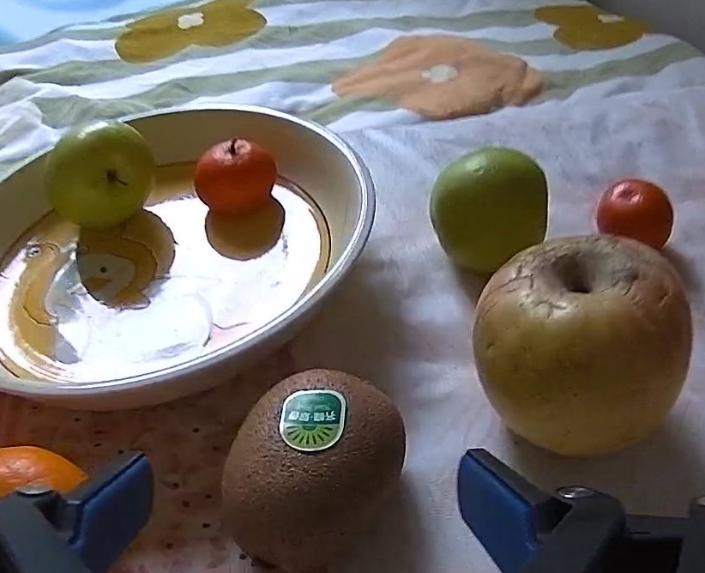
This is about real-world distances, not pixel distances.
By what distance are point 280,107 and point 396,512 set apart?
2.310 feet

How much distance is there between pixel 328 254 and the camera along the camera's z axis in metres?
0.268

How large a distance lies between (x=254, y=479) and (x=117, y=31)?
109.3cm

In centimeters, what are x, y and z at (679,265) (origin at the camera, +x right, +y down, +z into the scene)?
(15.4, -1.1, 27.2)

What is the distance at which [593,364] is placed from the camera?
16.8 centimetres

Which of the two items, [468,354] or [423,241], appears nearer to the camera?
[468,354]

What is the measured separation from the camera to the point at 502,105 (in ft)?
2.669

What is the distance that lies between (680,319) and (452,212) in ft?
0.350

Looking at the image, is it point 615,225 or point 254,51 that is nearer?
point 615,225

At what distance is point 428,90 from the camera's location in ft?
2.681

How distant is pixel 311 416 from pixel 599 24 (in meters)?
1.063

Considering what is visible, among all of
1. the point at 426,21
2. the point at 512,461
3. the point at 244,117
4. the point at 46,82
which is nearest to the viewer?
the point at 512,461

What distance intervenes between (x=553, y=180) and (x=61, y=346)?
0.253m

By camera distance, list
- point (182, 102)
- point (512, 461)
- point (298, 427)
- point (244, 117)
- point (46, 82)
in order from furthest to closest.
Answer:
point (46, 82), point (182, 102), point (244, 117), point (512, 461), point (298, 427)

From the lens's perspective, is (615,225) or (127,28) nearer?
(615,225)

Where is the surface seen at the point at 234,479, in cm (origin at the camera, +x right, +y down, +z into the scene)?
(-3.2, 5.3, 16.9)

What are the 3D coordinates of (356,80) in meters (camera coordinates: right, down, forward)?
(0.008, -0.288, 0.862)

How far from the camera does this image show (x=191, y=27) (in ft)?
3.350

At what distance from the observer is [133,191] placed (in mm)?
283

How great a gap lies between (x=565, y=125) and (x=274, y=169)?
0.612 ft

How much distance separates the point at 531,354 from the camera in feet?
0.575

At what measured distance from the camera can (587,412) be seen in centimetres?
17.1

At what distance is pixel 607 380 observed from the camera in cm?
16.8
